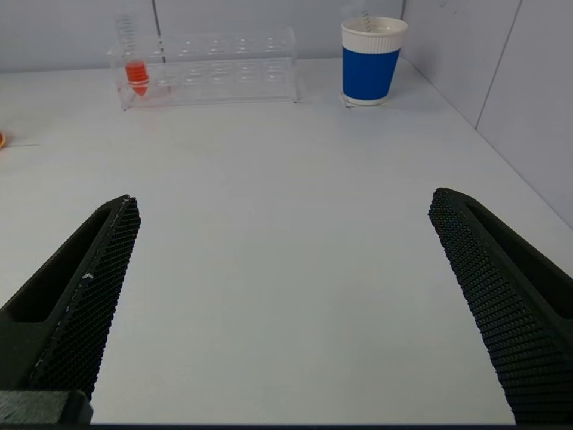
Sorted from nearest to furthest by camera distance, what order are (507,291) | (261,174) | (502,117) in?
(507,291) < (261,174) < (502,117)

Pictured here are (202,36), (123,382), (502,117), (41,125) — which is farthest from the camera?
(202,36)

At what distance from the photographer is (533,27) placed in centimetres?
36.7

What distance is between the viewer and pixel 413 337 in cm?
24.8

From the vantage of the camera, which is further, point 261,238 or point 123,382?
point 261,238

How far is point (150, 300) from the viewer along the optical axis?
0.870 ft

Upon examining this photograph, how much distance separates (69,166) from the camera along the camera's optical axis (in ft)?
1.308

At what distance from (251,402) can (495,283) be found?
0.536ft

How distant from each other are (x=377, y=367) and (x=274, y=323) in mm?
68

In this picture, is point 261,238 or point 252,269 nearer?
point 252,269

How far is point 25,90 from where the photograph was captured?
568mm

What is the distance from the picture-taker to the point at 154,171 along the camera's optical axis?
0.394m

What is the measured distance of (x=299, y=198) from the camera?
1.180 feet

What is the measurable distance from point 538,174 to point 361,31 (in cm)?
23.9

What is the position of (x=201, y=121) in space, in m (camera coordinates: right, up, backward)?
(-0.107, 0.117, -0.481)

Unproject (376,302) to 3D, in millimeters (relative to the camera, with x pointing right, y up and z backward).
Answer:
(61, -60, -269)

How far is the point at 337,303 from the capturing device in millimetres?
269

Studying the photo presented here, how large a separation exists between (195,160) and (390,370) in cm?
28.0

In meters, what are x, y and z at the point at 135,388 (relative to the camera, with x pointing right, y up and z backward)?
(-0.087, -0.100, -0.216)

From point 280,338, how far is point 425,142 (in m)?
0.297

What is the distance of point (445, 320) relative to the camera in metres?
0.259

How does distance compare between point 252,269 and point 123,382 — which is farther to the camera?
point 252,269

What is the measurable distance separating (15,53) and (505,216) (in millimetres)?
751
